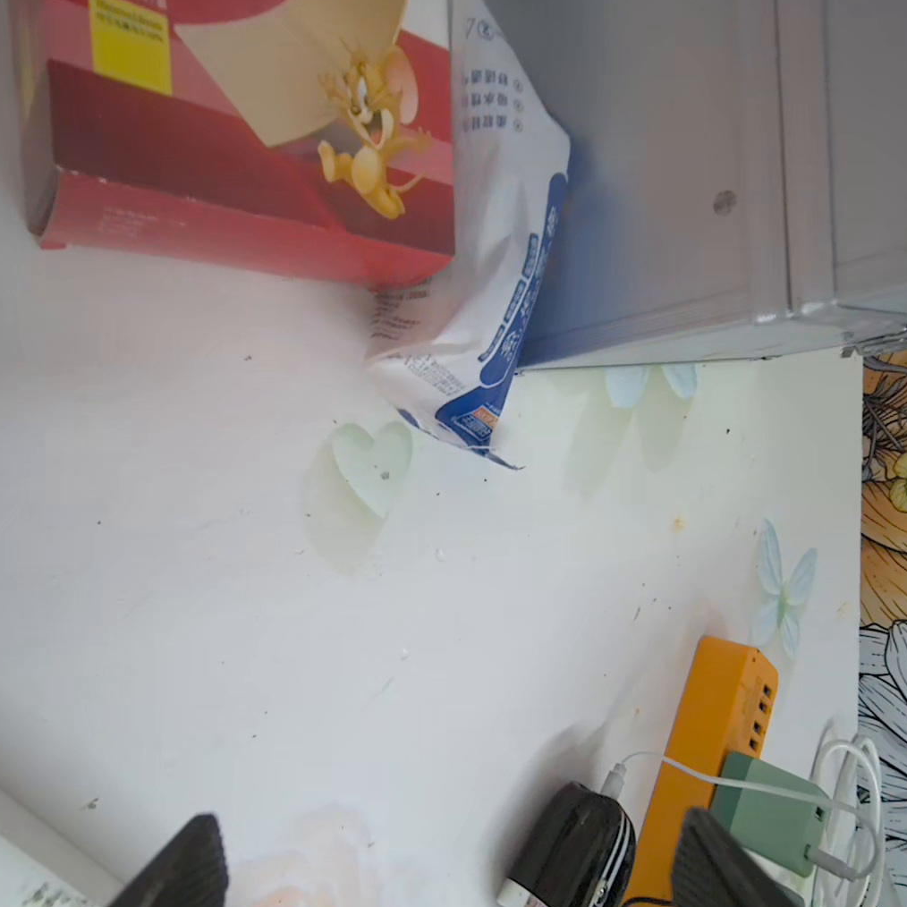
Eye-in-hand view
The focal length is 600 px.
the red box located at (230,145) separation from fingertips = 15 cm
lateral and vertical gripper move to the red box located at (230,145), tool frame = 5 cm to the left, 10 cm up
